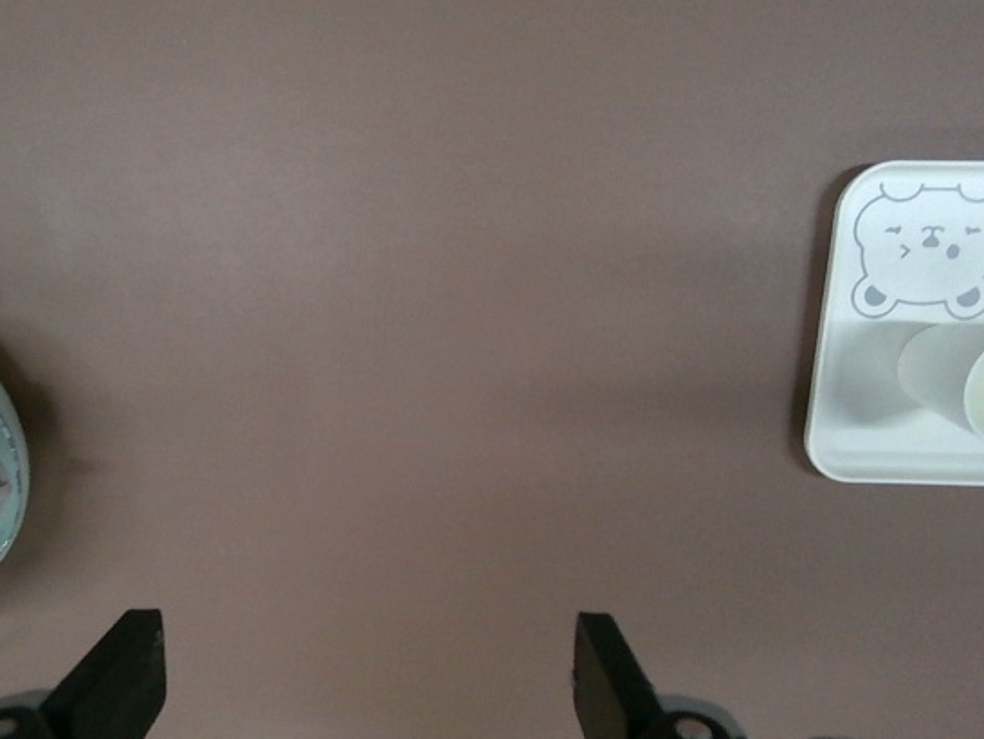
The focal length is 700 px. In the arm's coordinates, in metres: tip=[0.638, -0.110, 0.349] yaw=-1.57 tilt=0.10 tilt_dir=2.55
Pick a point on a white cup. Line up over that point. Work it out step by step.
White cup: at (941, 359)
Where the gripper would land: (427, 386)
Gap right in the image ≈ 0.329 m
Gap up in the image ≈ 0.024 m
Image right, in the arm's axes = (cos(yaw), sin(yaw)) = (cos(-1.57), sin(-1.57)) = (0.001, -1.000)
Image up, in the arm's axes = (-sin(yaw), cos(yaw)) = (1.000, 0.001)
Move = gap right · image right + gap up · image up = 0.329 · (0.001, -1.000) + 0.024 · (1.000, 0.001) = (0.024, -0.329) m
Goal = tip + move = (0.638, -0.110) + (0.024, -0.329) = (0.662, -0.439) m
Length of the move = √(0.024² + (-0.329)²) = 0.330 m
Lined up to begin with (within 0.02 m)? 0.330 ≥ 0.02, so no
